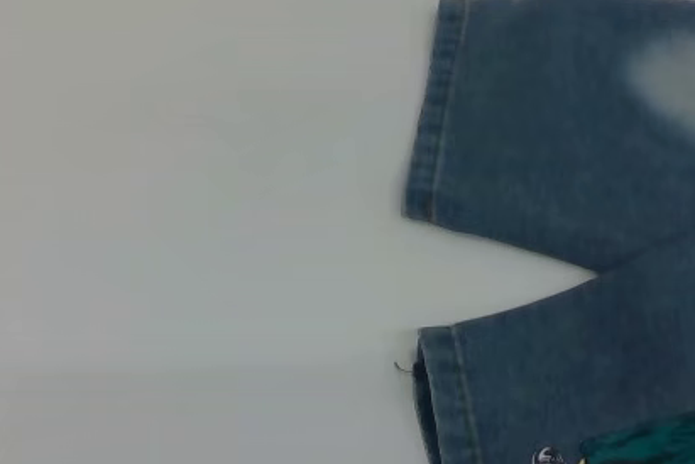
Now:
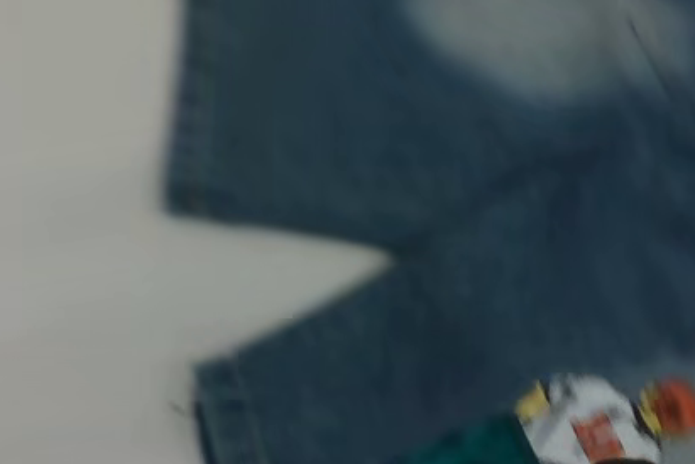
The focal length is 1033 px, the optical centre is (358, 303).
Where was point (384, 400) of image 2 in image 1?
[583, 388]
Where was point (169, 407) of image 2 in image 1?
[391, 366]
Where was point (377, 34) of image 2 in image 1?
[600, 93]
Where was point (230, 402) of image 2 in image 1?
[449, 363]
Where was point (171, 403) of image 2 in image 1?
[392, 363]
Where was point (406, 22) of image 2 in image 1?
[627, 87]
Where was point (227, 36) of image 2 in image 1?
[468, 82]
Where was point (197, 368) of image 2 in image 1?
[421, 331]
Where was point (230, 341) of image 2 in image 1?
[448, 323]
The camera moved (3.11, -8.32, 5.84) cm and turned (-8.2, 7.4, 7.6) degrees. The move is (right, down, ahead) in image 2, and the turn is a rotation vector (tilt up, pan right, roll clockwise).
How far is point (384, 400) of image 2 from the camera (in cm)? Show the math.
Same point in image 1: (583, 388)
Lens distortion: small
Without the rotation = (583, 388) rotated by (8.2, -7.4, -7.6) degrees = (446, 219)
Disparity in y = 219 - 400 = -181 px
Pixels from centre = 219 - 303 = -84 px
Depth = (focal length * move down - pixels from centre * move ahead) / disparity = (1033 * (-8.32) - (-84) * 5.84) / (-181) = (-8594.56 - (-490.56)) / (-181) = -8104 / (-181) = 44.8 cm
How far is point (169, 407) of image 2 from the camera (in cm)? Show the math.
Same point in image 1: (391, 366)
Lens distortion: small
Without the rotation = (391, 366) rotated by (8.2, -7.4, -7.6) degrees = (256, 222)
Disparity in y = 222 - 407 = -185 px
Pixels from centre = 222 - 303 = -81 px
Depth = (focal length * move down - pixels from centre * move ahead) / disparity = (1033 * (-8.32) - (-81) * 5.84) / (-185) = (-8594.56 - (-473.04)) / (-185) = -8121.52 / (-185) = 43.9 cm
